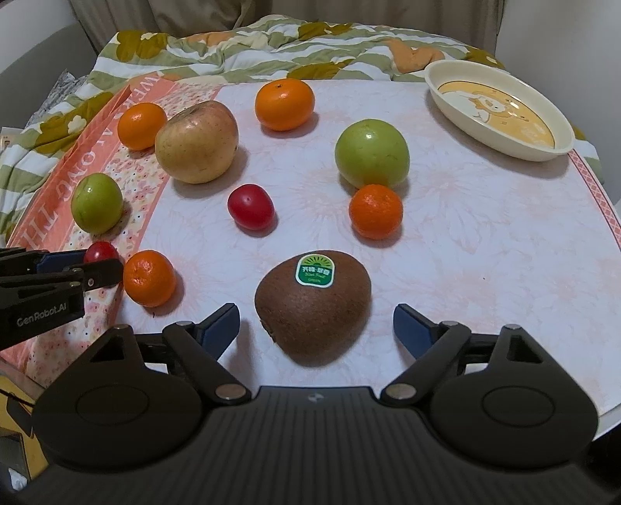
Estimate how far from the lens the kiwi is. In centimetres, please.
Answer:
13.3cm.
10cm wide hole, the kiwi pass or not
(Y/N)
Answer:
Y.
